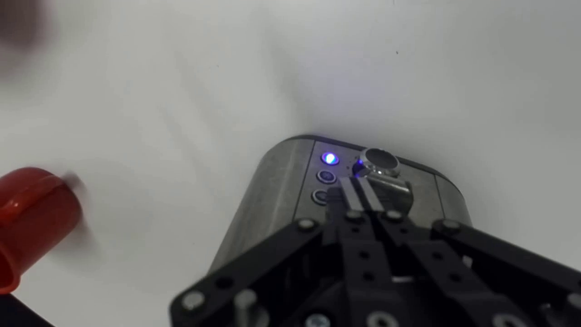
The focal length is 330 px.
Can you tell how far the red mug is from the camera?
Approximately 30.0 cm
